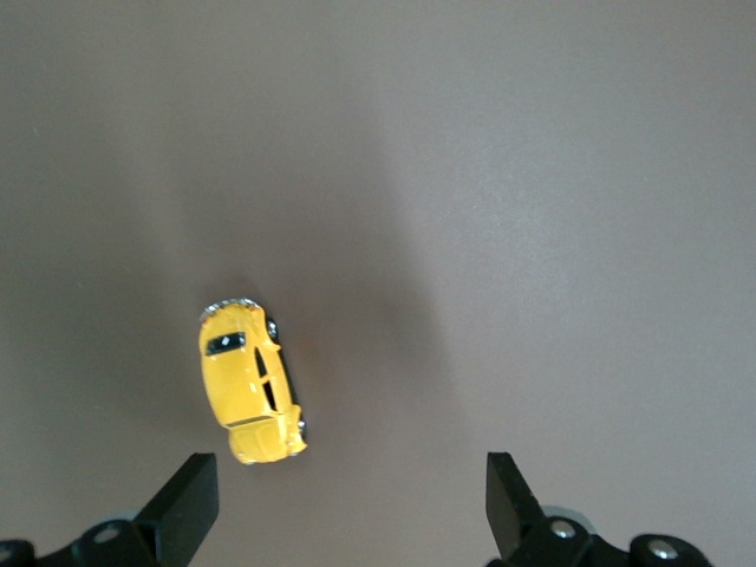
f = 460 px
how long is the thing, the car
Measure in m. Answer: around 0.108 meters
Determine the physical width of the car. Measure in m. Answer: Maybe 0.050 meters.
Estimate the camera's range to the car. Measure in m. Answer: The camera is 0.274 meters from the car.
